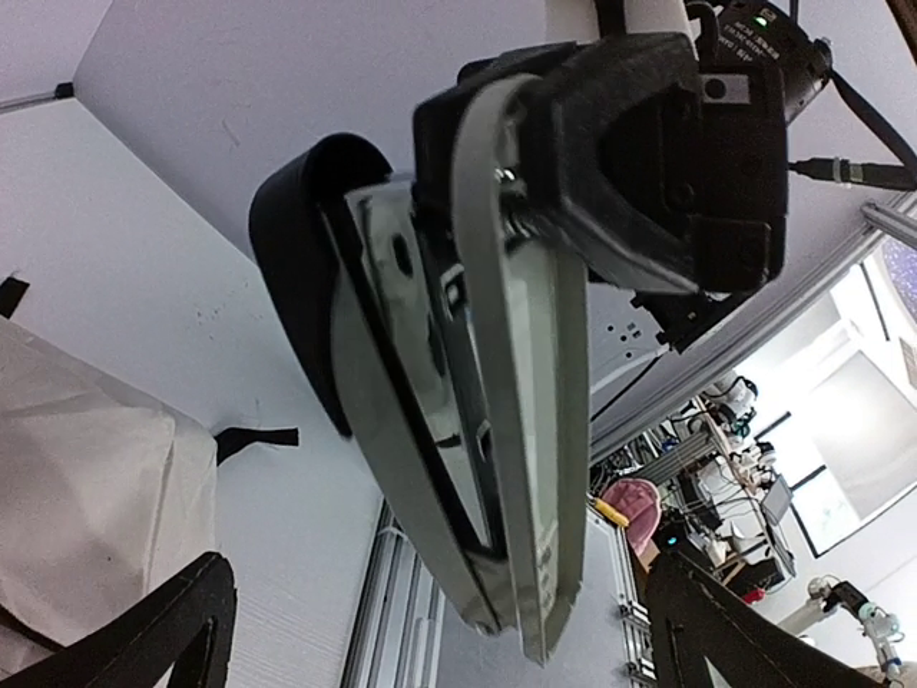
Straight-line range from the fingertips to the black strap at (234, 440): 40.8 cm.
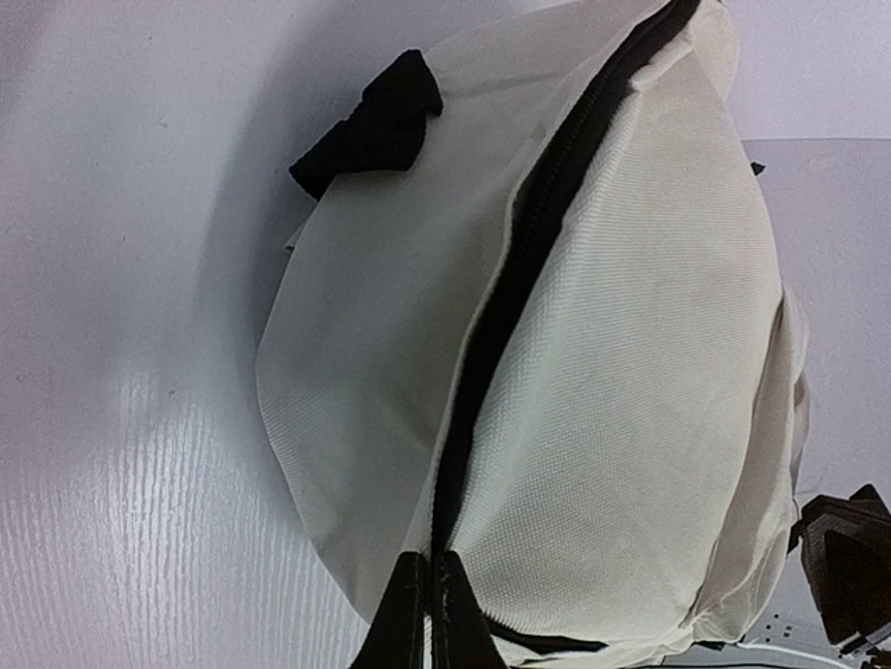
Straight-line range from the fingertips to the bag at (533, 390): 4.3 cm.
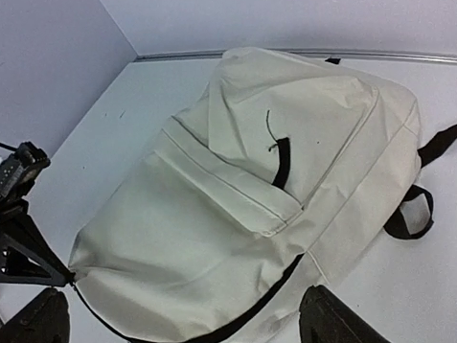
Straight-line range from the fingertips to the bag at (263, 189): 18.2 cm.
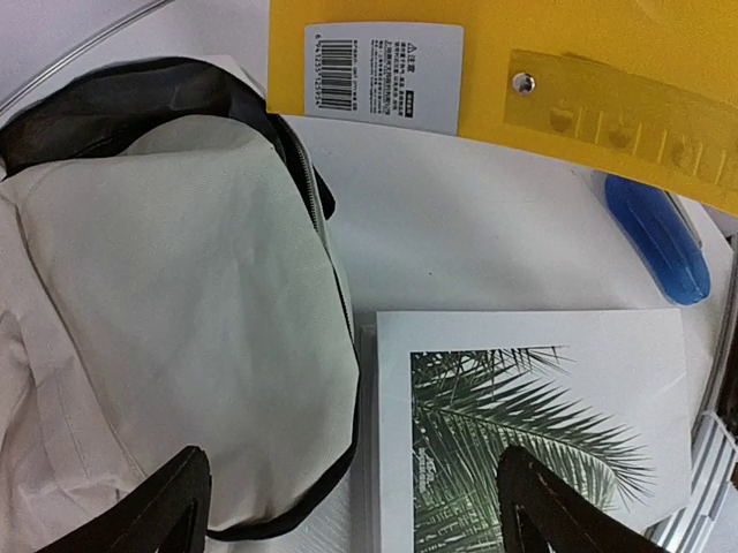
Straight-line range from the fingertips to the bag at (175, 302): 12.7 cm.
